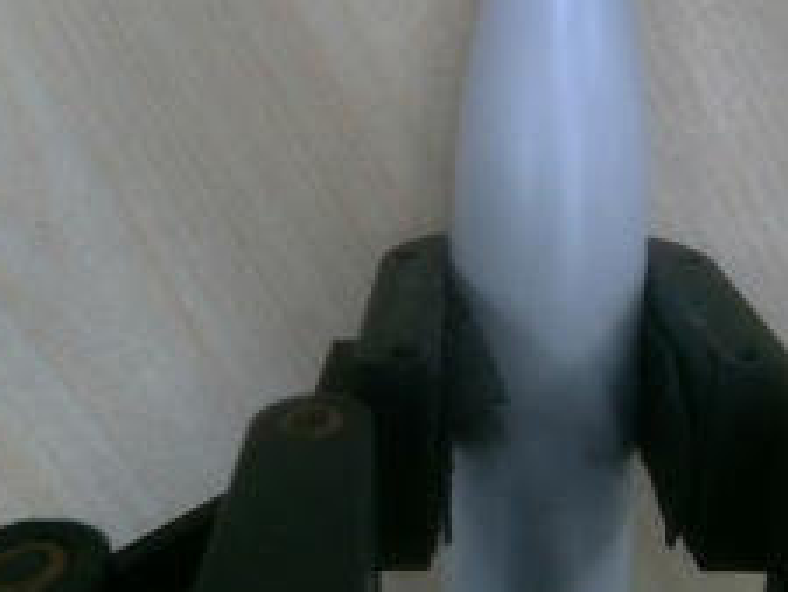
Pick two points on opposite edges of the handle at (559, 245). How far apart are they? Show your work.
Physical span ≈ 2.1 cm
Edges: (452, 243), (645, 247)
Span in the image = √((645 - 452)² + (247 - 243)²) = 193 px
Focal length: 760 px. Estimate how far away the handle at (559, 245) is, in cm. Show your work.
Distance from the camera = focal length · physical span / span in the image = 760 · 2.1 / 193 = 8.3 cm
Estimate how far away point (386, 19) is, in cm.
10.6
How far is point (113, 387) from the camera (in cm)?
11.5
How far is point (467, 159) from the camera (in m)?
0.084
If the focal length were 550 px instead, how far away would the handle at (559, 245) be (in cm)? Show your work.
Distance from the camera = focal length · physical span / span in the image = 550 · 2.1 / 193 = 6.0 cm
